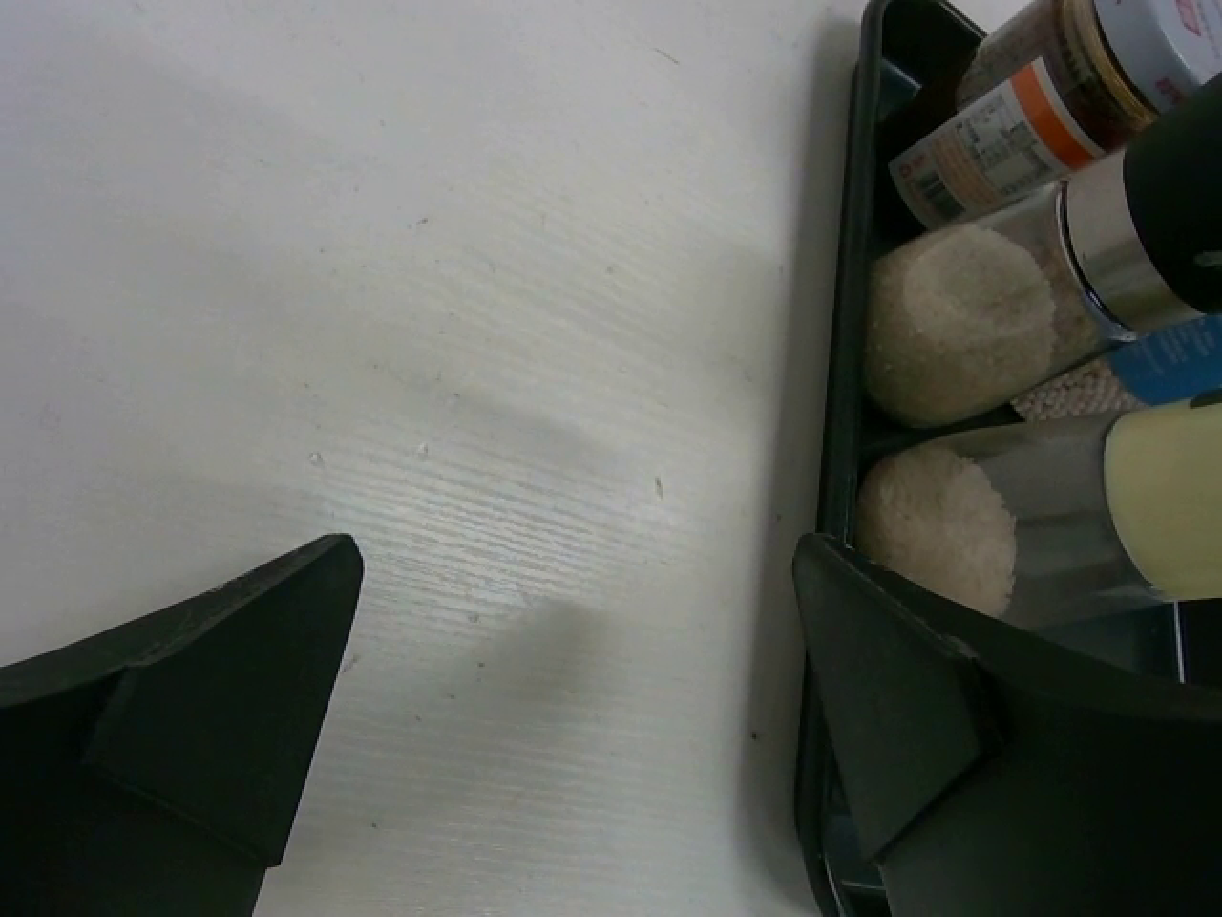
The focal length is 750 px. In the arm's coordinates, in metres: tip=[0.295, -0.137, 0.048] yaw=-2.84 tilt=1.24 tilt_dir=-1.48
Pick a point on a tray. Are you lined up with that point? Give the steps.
Tray: at (909, 37)
Where the gripper would land if it went straight down: (503, 576)
Offset right in the picture ≈ 0.160 m
Offset up in the picture ≈ 0.228 m
Picture right, in the arm's axes = (cos(yaw), sin(yaw)) = (cos(-2.84), sin(-2.84)) = (-0.955, -0.297)
Picture up, in the arm's axes = (-sin(yaw), cos(yaw)) = (0.297, -0.955)
Move = offset right × picture right + offset up × picture up = 0.160 × (-0.955, -0.297) + 0.228 × (0.297, -0.955) = (-0.085, -0.265) m
New position = tip + move = (0.295, -0.137) + (-0.085, -0.265) = (0.210, -0.402) m
Distance to move = √((-0.085)² + (-0.265)²) = 0.278 m
Lined up (within 0.02 m)? 0.278 ≥ 0.02, so no
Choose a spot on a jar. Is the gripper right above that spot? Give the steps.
Jar: at (1066, 520)
Where the gripper would land if it went straight down: (503, 576)
Offset right in the picture ≈ 0.122 m
Offset up in the picture ≈ 0.013 m
Picture right, in the arm's axes = (cos(yaw), sin(yaw)) = (cos(-2.84), sin(-2.84)) = (-0.955, -0.297)
Picture up, in the arm's axes = (-sin(yaw), cos(yaw)) = (0.297, -0.955)
Move = offset right × picture right + offset up × picture up = 0.122 × (-0.955, -0.297) + 0.013 × (0.297, -0.955) = (-0.113, -0.049) m
New position = tip + move = (0.295, -0.137) + (-0.113, -0.049) = (0.182, -0.186) m
Distance to move = √((-0.113)² + (-0.049)²) = 0.123 m
Lined up (within 0.02 m)? 0.123 ≥ 0.02, so no
